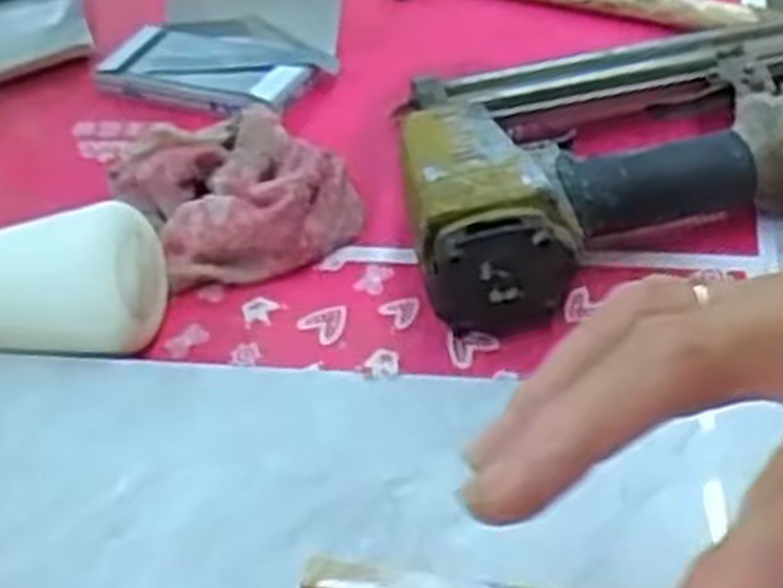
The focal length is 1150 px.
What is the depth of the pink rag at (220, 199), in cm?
56.8
